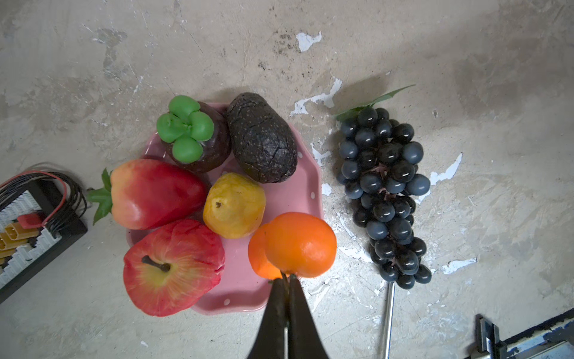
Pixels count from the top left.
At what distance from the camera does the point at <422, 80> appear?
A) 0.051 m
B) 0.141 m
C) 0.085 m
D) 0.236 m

D) 0.236 m

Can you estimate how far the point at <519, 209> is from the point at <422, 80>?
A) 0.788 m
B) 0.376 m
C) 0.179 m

C) 0.179 m

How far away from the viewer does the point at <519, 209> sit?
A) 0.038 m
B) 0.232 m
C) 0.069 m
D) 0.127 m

B) 0.232 m

